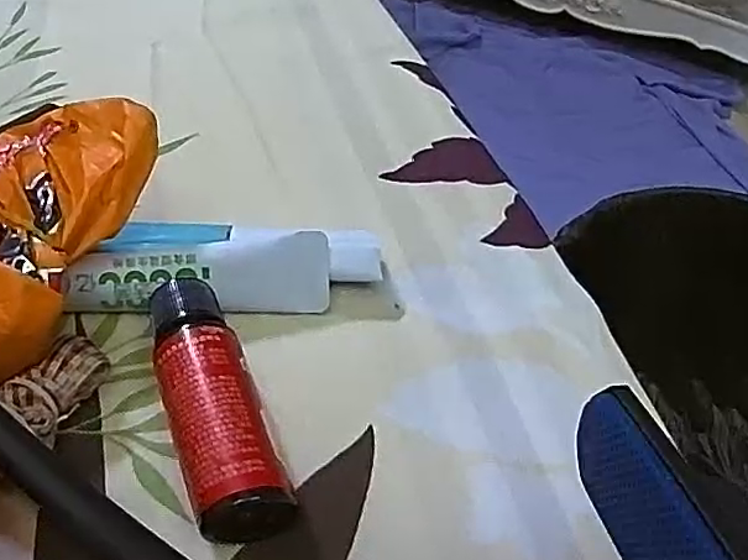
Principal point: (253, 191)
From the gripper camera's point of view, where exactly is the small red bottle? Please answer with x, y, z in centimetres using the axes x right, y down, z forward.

(-0.6, 6.5, 15.7)

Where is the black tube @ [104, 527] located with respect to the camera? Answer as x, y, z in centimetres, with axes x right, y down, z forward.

(-3.7, 7.4, 15.6)

